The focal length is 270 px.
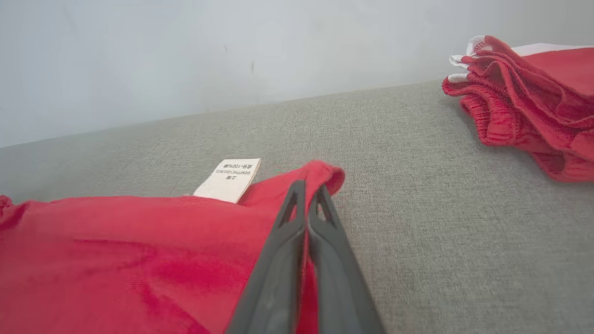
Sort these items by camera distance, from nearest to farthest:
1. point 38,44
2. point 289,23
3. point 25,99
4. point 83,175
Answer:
point 83,175 < point 289,23 < point 38,44 < point 25,99

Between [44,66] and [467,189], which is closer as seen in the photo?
[467,189]

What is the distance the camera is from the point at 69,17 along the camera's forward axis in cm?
44.3

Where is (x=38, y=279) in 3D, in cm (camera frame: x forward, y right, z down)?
(16.3, -16.0, 6.9)

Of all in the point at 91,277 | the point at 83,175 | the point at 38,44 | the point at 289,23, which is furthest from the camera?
the point at 38,44

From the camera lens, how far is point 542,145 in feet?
0.492

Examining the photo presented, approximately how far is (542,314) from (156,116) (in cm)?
60.6

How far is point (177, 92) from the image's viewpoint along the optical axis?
0.503 metres

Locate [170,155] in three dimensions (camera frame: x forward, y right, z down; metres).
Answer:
(0.266, -0.123, -0.011)

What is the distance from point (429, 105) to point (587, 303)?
0.184 meters

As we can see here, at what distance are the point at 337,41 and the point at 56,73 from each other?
1.694 ft

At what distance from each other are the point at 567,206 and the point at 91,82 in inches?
26.66

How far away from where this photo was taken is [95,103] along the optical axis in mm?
541

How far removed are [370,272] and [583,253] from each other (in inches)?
4.16

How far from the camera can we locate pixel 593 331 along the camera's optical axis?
9.2cm

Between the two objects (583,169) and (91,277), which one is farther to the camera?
(91,277)

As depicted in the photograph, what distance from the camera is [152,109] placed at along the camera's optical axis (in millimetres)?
532

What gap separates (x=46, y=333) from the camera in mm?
133

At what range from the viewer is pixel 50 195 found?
0.839 ft

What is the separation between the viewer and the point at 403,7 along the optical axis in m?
0.370

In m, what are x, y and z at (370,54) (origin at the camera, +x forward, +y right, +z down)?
(0.415, 0.114, -0.175)

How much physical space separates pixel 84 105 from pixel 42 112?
0.112 meters

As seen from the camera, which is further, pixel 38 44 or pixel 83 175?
pixel 38 44
